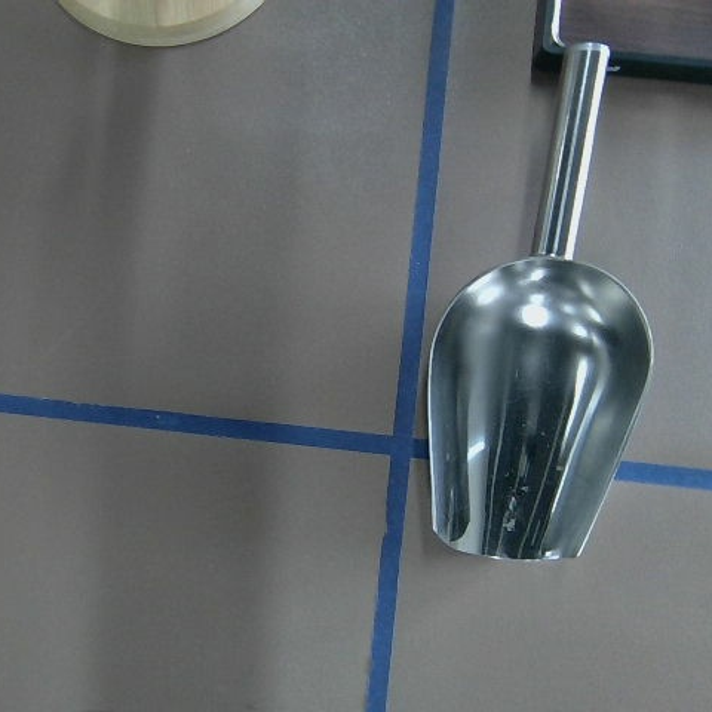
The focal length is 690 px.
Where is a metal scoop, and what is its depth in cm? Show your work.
Location: (540, 355)
Edges: (476, 280), (650, 335)
Size in pixels = √((650 - 476)² + (335 - 280)²) = 182 px
Actual size ≈ 7.9 cm
Distance = focal length · actual size / size in pixels = 690 · 7.9 / 182 = 30.0 cm
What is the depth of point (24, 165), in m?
0.374
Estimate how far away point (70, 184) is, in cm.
37.1
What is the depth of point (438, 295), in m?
0.355
